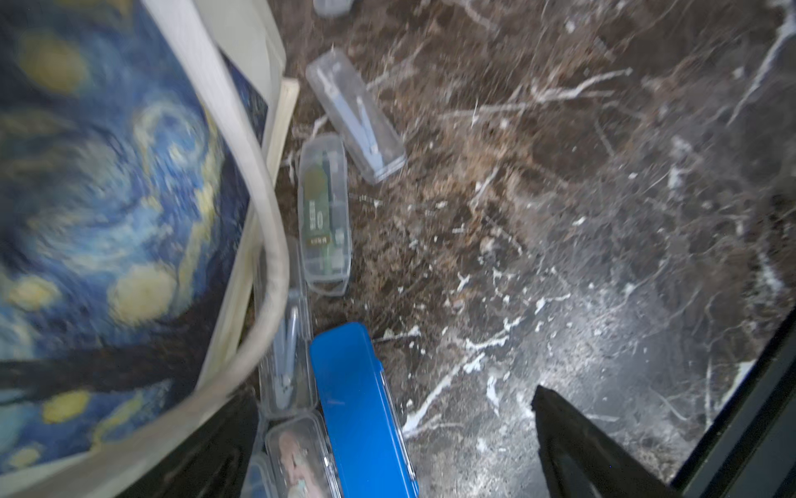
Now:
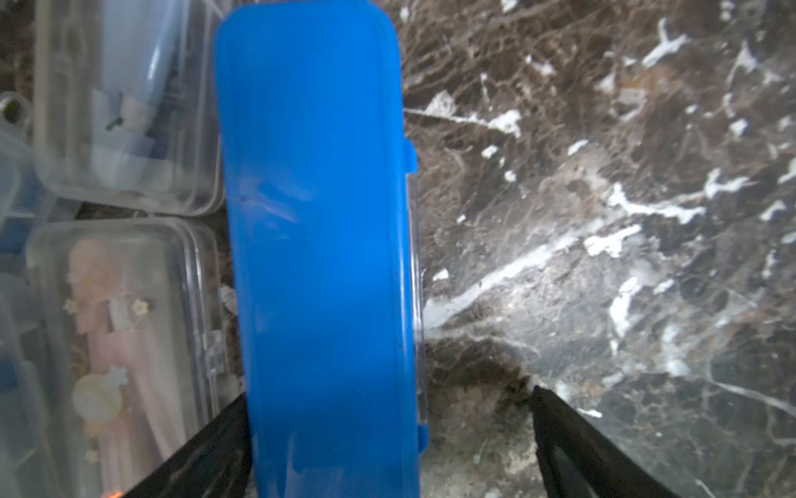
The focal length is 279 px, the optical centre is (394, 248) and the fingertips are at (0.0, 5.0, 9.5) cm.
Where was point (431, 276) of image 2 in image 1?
[405, 405]
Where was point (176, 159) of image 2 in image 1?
[301, 390]
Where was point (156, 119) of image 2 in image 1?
[293, 378]
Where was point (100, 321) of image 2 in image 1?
[291, 464]
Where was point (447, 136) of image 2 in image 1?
[394, 344]
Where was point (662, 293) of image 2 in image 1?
[507, 379]
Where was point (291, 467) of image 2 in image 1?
out of view
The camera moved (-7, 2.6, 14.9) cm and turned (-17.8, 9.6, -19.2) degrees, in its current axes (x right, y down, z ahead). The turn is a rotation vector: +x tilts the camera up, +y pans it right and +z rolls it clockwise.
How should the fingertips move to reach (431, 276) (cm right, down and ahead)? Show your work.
In image 1: (405, 405)
Lens distortion: small
Without the rotation = (405, 405) rotated by (17.8, -9.6, 19.2) degrees = (326, 296)
Shift in x = 326 − 431 = -105 px
Pixels from centre = 326 − 394 = -68 px
Depth = (focal length × move right − pixels from centre × move ahead) / shift = (279 × (-7) − (-68) × 14.9) / (-105) = (-1953 − (-1013.2)) / (-105) = -939.8 / (-105) = 9.0 cm
Right of the camera = (x − centre x) × depth / focal length = (431 − 394) × 9.0 / 279 = 1.2 cm
Down from the camera = (y − centre y) × depth / focal length = (276 − 248) × 9.0 / 279 = 0.9 cm
Offset = (right, down, depth) − fingertips = (1.2, 0.9, 9.0) − (0.0, 5.0, 9.5) = (1.2, -4.1, -0.5) cm
Is that point where the fingertips would close? no
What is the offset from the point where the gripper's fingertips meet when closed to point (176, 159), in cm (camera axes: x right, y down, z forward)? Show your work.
In image 1: (301, 390)
Lens distortion: small, but non-square pixels can throw off triangulation
Depth ≈ 8.3 cm
Right of the camera ≈ -6.5 cm
Down from the camera ≈ -2.4 cm
Offset = (right, down, depth) − fingertips = (-6.5, -2.4, 8.3) − (0.0, 5.0, 9.5) = (-6.5, -7.4, -1.2) cm
Is that point where the fingertips would close? no
